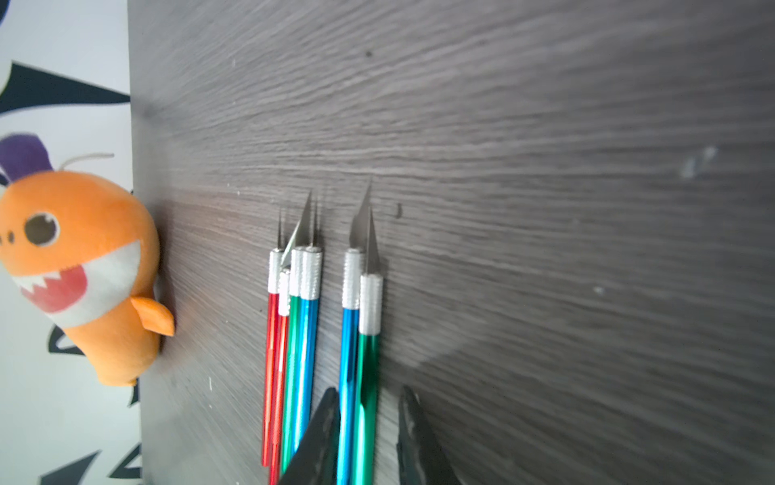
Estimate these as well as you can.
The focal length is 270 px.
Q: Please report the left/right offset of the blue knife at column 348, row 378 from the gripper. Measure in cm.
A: It comes to 1.0 cm left.
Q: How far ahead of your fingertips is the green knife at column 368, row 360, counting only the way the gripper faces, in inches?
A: Estimated 0.3 in.
